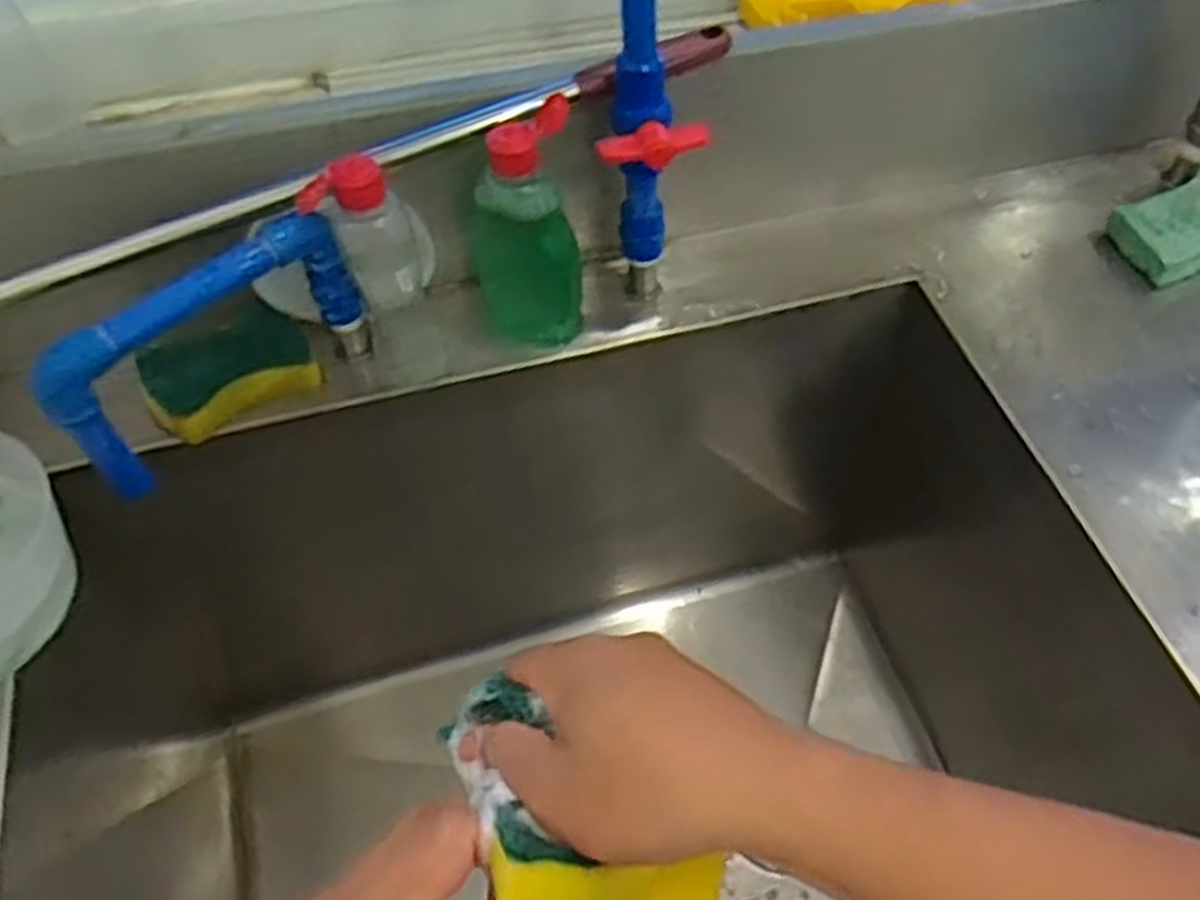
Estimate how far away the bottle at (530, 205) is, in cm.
60.8
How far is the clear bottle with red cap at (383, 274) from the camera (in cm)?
58.7
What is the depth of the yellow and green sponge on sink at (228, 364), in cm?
61.8
